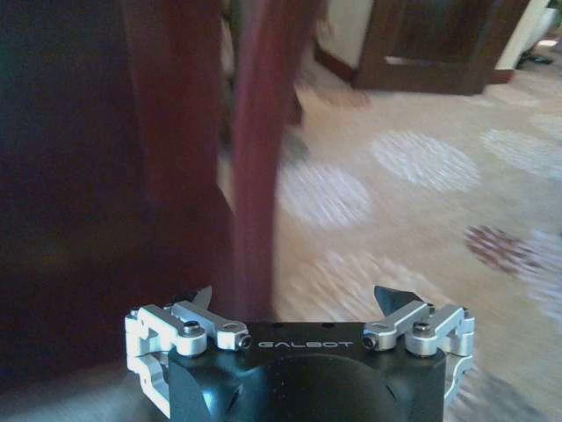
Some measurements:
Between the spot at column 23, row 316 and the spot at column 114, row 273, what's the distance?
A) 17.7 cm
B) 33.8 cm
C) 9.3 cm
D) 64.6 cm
A) 17.7 cm
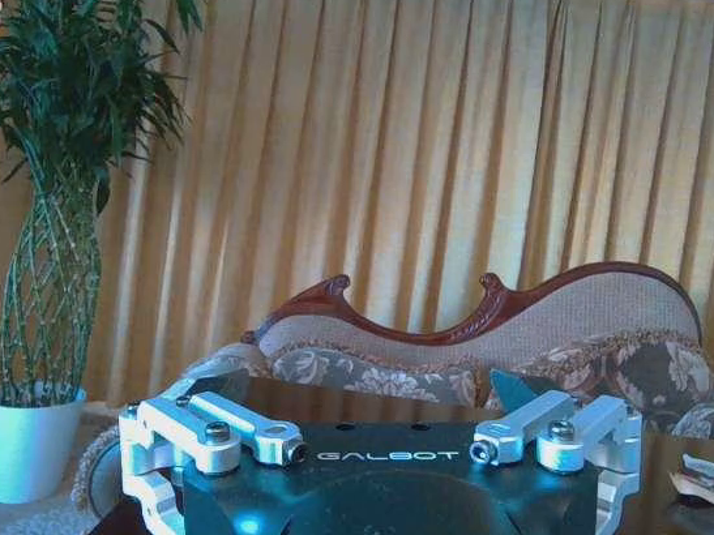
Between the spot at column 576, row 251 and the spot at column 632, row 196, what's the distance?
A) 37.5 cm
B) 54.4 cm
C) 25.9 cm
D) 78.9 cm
A) 37.5 cm
